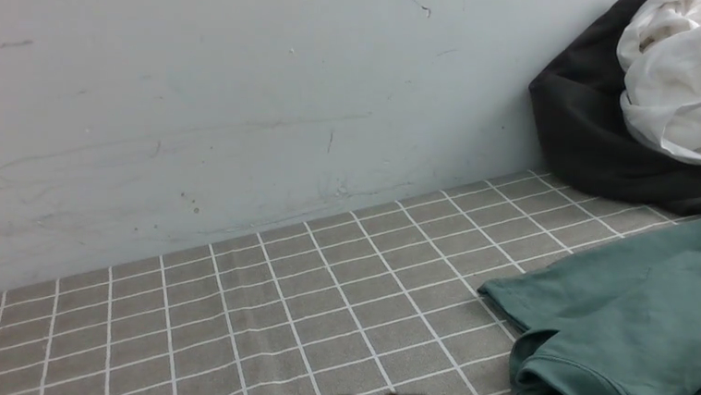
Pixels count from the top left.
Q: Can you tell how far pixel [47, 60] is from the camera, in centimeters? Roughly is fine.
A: about 69 cm
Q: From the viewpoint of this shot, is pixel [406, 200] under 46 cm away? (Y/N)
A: N
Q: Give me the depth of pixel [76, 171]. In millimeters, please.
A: about 730 mm
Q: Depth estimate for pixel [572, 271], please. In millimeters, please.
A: about 609 mm
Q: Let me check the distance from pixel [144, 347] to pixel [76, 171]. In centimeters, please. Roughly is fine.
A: about 19 cm
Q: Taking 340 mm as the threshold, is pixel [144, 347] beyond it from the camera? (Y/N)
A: Y
